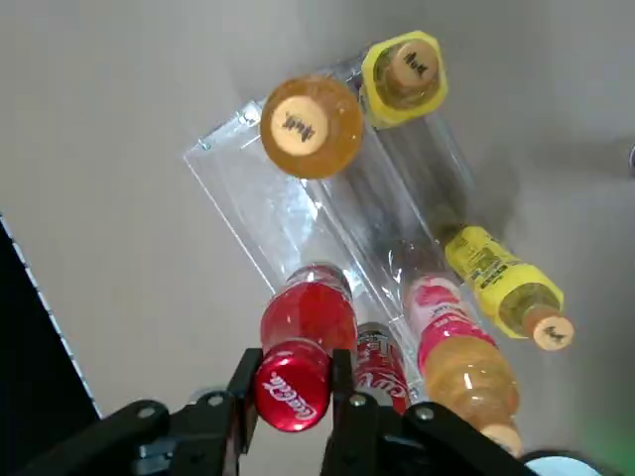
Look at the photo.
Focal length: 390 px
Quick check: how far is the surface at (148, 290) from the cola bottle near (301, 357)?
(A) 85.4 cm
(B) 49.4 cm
(B) 49.4 cm
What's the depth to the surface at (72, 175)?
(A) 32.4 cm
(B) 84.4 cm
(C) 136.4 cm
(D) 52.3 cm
(D) 52.3 cm
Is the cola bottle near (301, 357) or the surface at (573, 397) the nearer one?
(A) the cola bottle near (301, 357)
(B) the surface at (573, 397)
(A) the cola bottle near (301, 357)
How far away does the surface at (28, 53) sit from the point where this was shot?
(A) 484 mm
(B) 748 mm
(A) 484 mm
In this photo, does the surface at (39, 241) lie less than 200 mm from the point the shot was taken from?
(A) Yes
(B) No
(B) No
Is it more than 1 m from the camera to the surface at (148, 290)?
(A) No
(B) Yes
(A) No
